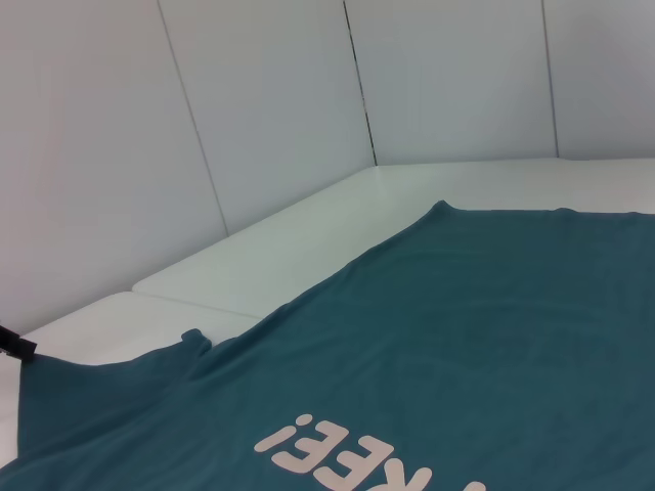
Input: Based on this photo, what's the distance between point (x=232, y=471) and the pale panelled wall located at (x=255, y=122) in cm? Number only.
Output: 74.7
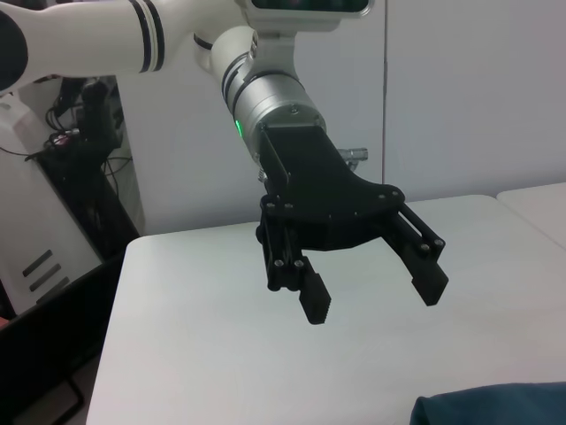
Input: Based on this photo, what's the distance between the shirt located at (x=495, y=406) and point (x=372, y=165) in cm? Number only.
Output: 48.5
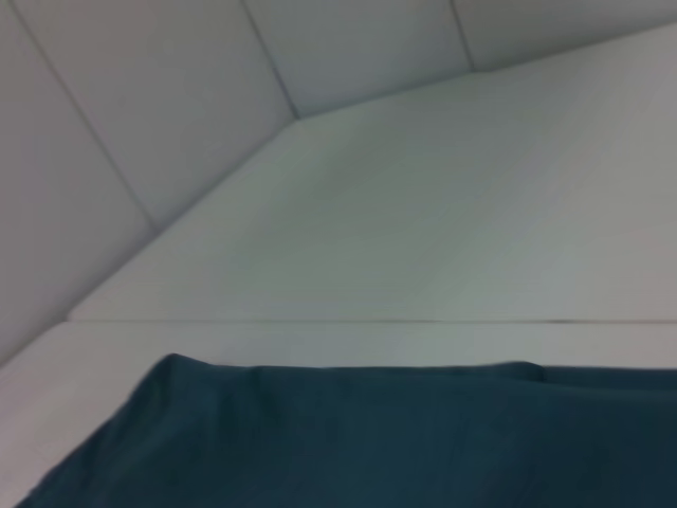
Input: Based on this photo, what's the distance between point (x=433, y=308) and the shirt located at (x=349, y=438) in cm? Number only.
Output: 13.9
